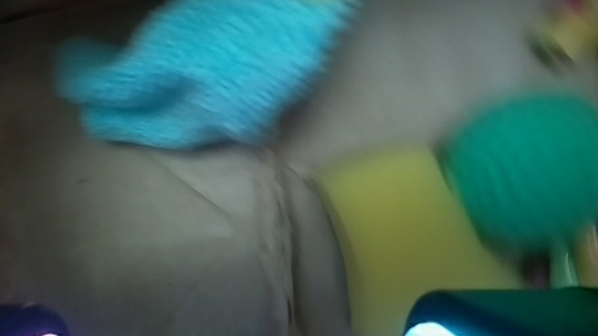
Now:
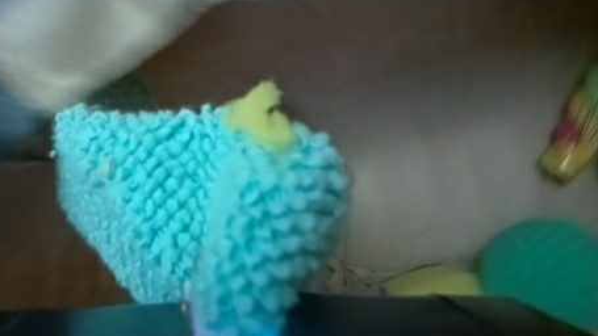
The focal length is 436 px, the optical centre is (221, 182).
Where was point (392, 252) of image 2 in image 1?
[399, 105]
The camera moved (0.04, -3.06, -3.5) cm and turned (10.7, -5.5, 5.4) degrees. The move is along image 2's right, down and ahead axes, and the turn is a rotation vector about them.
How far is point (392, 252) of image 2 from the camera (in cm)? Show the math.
In image 1: (399, 105)
Lens distortion: small
Without the rotation = (399, 105) rotated by (-10.7, 5.5, -5.4) degrees = (441, 167)
Shift in y = 167 − 252 = -85 px
Pixels from centre = 167 − 182 = -15 px
Depth = (focal length × move down − pixels from centre × move ahead) ÷ shift = (436 × (-3.06) − (-15) × (-3.5)) ÷ (-85) = (-1334.16 − 52.5) ÷ (-85) = -1386.66 ÷ (-85) = 16.3 cm
